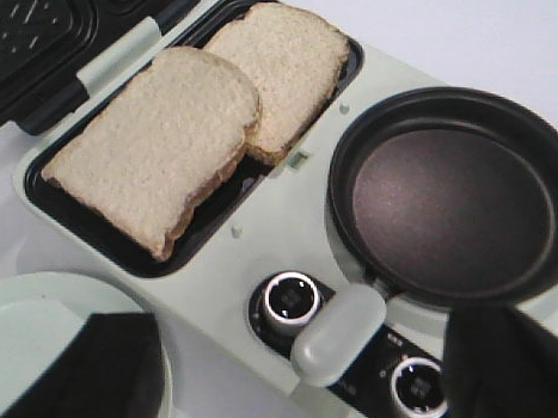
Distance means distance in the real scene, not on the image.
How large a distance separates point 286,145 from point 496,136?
147 millimetres

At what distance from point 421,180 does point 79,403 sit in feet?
1.095

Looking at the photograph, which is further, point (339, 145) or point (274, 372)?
point (339, 145)

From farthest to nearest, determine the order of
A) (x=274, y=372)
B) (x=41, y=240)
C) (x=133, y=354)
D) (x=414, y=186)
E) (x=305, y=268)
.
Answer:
(x=41, y=240)
(x=414, y=186)
(x=305, y=268)
(x=274, y=372)
(x=133, y=354)

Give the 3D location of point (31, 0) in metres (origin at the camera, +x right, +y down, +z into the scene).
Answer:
(-0.157, -0.133, 0.376)

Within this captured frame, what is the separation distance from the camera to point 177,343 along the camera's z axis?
40.2cm

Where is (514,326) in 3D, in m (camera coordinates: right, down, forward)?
(0.040, 0.020, 0.100)

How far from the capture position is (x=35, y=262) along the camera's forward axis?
1.425ft

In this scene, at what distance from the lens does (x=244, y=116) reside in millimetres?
379

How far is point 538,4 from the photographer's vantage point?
1.821ft

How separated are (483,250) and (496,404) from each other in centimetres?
28.4

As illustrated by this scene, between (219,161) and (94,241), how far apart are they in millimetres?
93

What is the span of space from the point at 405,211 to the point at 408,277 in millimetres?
49

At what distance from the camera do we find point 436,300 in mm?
335

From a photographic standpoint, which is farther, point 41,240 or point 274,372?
point 41,240

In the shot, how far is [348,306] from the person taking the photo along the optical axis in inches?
12.28

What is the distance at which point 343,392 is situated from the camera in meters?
0.325

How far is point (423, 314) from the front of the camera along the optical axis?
0.345 m

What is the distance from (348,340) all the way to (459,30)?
1.174 feet

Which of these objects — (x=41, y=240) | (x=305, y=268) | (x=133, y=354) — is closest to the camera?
(x=133, y=354)

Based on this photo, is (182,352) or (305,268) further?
(182,352)

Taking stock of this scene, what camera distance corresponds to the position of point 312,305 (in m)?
0.329

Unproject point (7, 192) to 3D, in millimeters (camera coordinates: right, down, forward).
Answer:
(-211, -13, 464)
